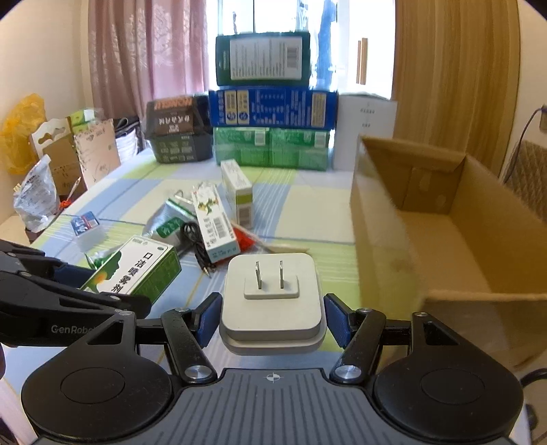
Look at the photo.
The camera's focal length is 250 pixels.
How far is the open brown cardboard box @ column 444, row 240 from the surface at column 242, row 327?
The segment joining the open brown cardboard box @ column 444, row 240 and the surface at column 242, row 327 has a length of 36.5 cm.
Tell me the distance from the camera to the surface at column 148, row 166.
The surface at column 148, row 166 sits 55.2 cm from the camera.
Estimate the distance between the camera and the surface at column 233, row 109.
From the viewpoint of this photo, the surface at column 233, row 109 is 46.9 cm away.
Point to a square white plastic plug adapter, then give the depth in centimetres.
column 272, row 301, 12.5 cm
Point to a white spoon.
I can't tell, because I don't see any white spoon.
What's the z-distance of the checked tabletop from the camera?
I can't spot any checked tabletop.
